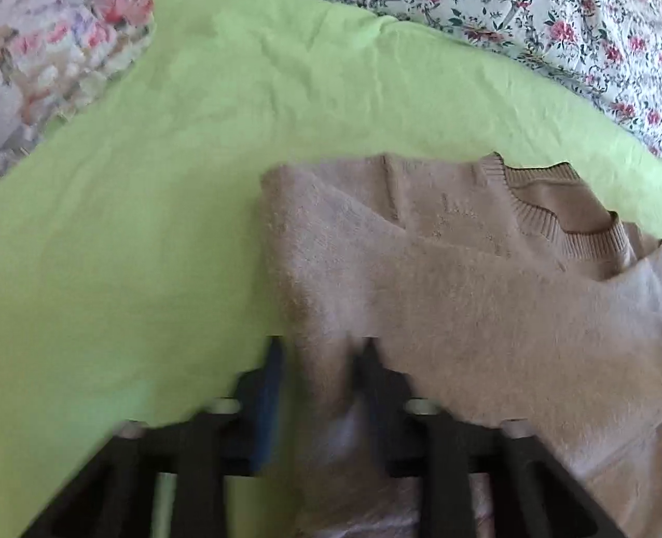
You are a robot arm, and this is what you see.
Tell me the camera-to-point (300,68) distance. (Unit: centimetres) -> 25.6
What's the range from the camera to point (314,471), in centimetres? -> 9.5
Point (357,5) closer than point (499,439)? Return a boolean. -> False
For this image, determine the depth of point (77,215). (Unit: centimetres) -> 15.4
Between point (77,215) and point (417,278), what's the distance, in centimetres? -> 20.3
